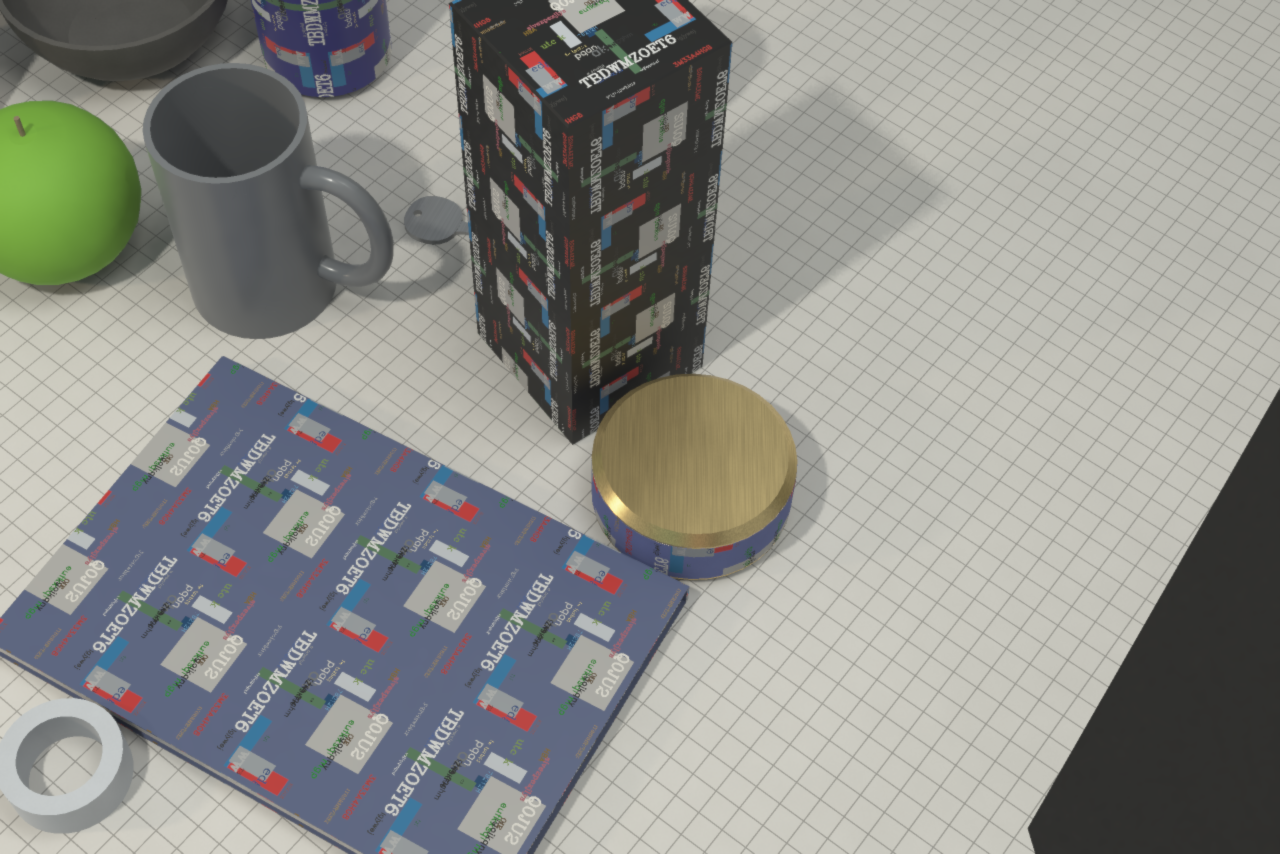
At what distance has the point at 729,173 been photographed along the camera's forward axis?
0.859 meters

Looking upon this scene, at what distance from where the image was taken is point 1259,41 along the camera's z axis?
0.917 meters

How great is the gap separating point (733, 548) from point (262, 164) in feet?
0.910

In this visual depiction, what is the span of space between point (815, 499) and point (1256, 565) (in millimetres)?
393

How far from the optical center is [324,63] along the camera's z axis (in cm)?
85.3

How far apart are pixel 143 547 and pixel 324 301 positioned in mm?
146

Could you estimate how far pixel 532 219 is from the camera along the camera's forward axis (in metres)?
0.674

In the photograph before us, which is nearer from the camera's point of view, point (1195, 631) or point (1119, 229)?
point (1195, 631)

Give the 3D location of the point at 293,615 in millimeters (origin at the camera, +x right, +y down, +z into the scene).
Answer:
(-138, 75, 709)

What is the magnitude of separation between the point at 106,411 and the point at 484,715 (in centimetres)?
22.7

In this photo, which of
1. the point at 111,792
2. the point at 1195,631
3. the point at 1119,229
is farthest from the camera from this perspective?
the point at 1119,229

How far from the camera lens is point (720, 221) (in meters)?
0.842

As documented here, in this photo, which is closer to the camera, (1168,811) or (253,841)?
(1168,811)

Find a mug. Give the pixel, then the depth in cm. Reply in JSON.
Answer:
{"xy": [259, 216], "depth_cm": 73.2}

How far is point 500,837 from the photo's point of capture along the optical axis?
26.00 inches

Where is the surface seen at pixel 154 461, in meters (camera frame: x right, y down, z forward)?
(-0.204, 0.015, 0.747)

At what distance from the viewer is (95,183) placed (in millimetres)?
765

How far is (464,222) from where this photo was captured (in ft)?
2.739

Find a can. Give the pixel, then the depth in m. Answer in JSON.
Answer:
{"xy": [693, 475], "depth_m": 0.723}
